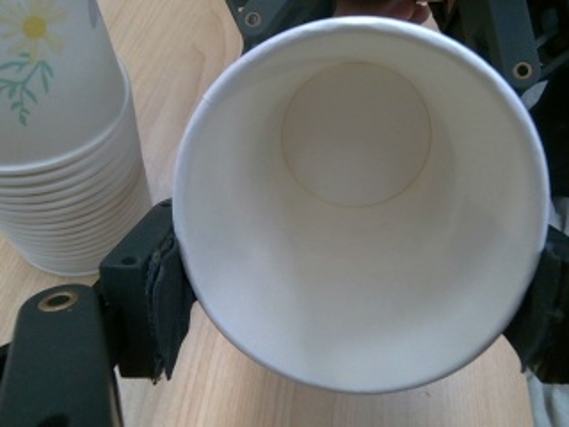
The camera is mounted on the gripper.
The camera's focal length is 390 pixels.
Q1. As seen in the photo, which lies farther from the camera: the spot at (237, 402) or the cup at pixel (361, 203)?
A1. spot at (237, 402)

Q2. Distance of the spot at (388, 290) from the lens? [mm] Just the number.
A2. 100

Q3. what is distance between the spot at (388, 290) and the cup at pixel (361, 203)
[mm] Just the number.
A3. 38

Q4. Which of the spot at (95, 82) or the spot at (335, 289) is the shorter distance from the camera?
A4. spot at (335, 289)

